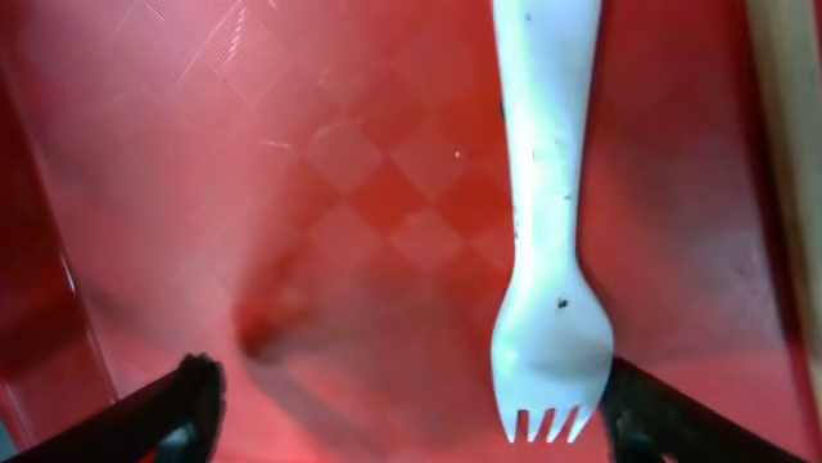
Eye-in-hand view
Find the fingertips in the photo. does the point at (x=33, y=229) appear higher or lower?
higher
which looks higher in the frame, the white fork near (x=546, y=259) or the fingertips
the white fork near (x=546, y=259)
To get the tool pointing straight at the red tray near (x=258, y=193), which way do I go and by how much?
1.2 inches to the left / 1.6 inches up
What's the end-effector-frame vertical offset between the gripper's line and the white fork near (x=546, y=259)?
1.2 inches up
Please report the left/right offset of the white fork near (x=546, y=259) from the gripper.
1.1 inches to the right
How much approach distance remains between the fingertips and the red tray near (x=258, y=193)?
0.4 inches
